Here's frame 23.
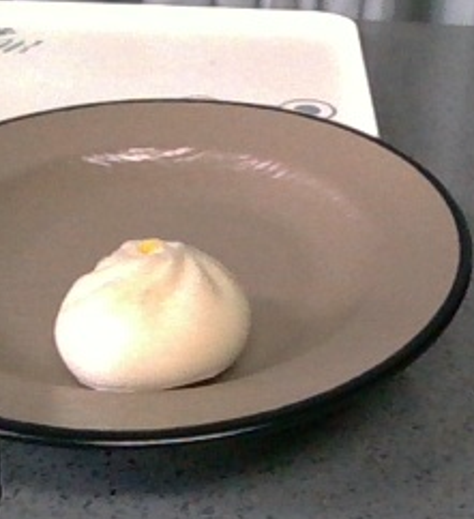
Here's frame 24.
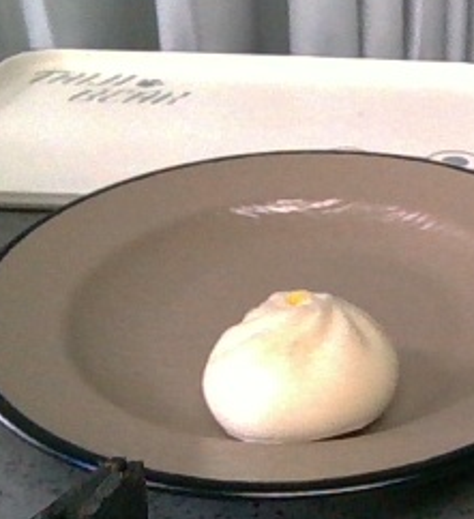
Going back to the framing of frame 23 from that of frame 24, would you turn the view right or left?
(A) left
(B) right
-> B
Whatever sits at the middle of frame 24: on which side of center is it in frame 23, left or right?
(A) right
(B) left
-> B
